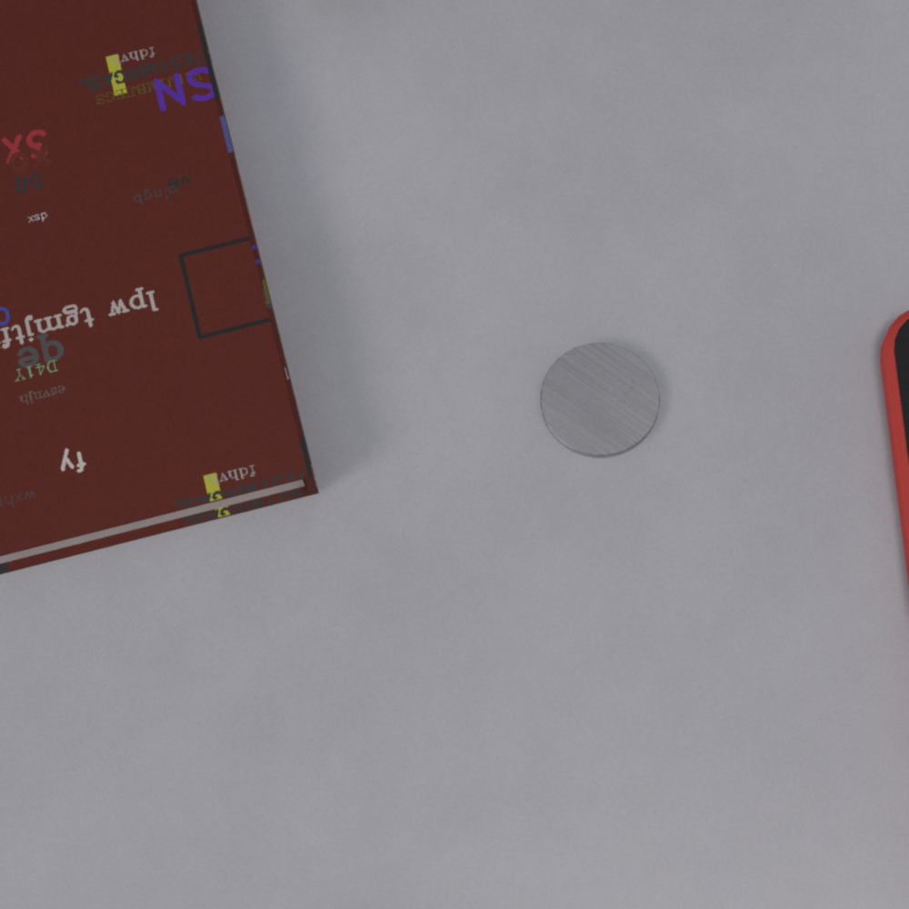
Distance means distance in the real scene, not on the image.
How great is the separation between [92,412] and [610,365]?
109mm

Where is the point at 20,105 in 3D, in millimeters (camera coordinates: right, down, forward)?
(-94, -76, 491)

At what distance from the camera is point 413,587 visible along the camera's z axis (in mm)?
471

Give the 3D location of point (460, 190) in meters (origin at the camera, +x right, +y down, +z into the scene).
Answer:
(0.001, -0.058, 0.496)

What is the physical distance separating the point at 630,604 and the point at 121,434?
111 millimetres

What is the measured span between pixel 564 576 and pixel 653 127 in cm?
10.4

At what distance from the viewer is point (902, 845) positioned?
1.482ft

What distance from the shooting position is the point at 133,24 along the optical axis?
496 millimetres

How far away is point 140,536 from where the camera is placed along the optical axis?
47.5 cm

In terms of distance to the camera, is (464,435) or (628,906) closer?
(628,906)

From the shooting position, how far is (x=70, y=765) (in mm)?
462

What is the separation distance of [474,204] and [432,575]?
3.30 inches

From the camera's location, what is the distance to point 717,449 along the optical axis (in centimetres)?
47.7

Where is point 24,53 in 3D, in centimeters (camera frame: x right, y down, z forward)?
(-9.4, -8.8, 49.5)

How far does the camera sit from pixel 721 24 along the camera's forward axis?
1.660 feet

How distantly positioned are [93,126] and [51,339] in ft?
0.161

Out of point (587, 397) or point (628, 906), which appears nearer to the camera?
point (628, 906)

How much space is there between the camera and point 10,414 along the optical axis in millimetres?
470

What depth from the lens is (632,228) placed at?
0.492 metres

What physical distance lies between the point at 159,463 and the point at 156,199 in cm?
5.9
